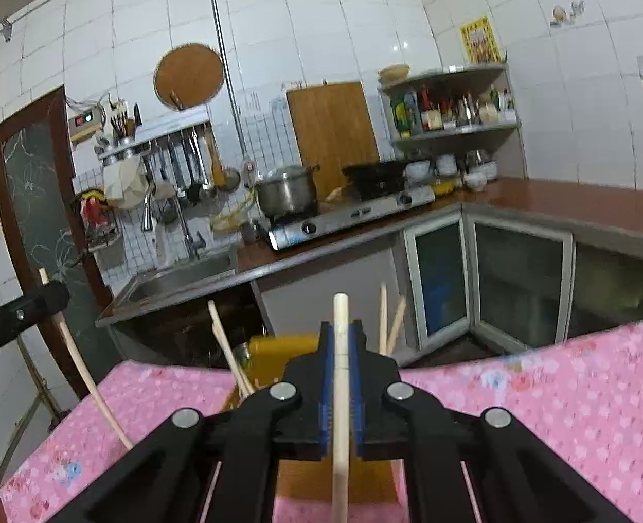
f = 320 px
Can you estimate how far the surface at (471, 191) is from the surface at (580, 219)? Reply in plain English. The vector from the surface at (580, 219) to the surface at (471, 191) has a length of 72 centimetres.
What's the camera depth reading for the surface at (601, 163)? Reply in plain English. From the viewpoint of this photo, the surface at (601, 163) is 95 centimetres away.
For this image, determine the depth of the surface at (179, 281). Reply in plain English. Measured from the camera, the surface at (179, 281) is 114 centimetres away.
Any idea how far the surface at (173, 214) is from the surface at (601, 163)? Reply in plain English. The direct distance between the surface at (173, 214) and the surface at (601, 163) works out to 204 centimetres.
